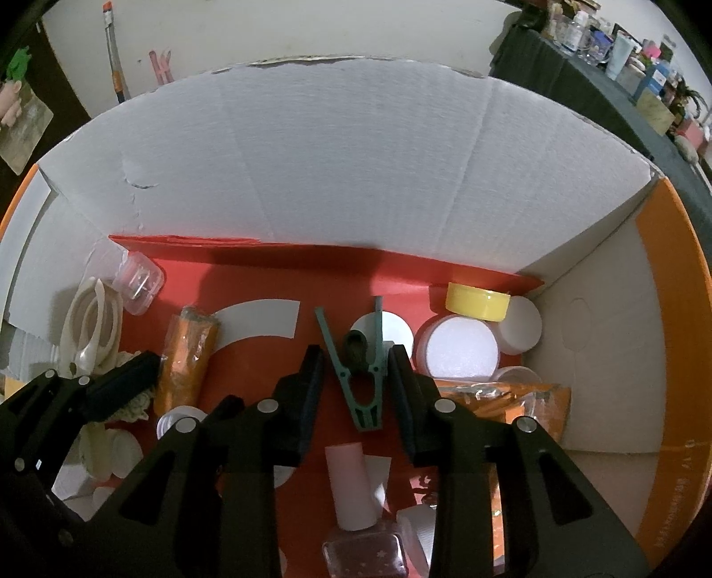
cardboard box position in the image ... column 356, row 178
